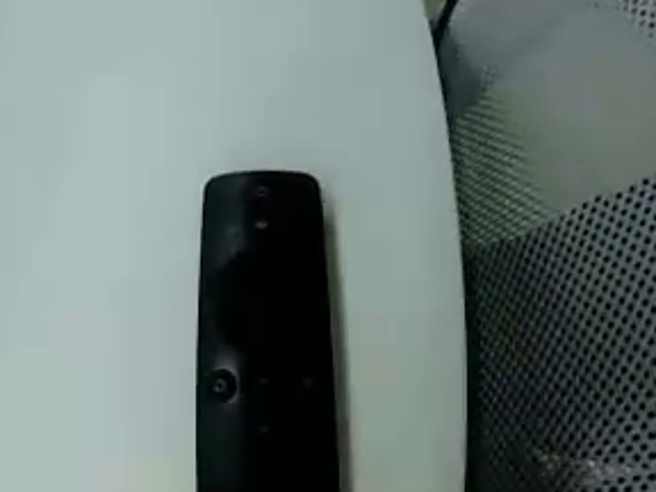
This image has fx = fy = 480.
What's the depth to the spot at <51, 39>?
19.9cm
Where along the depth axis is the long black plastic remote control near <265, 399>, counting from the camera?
11.0cm
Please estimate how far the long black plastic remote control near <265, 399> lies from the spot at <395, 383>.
4.5cm
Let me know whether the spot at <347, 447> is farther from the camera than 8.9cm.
yes
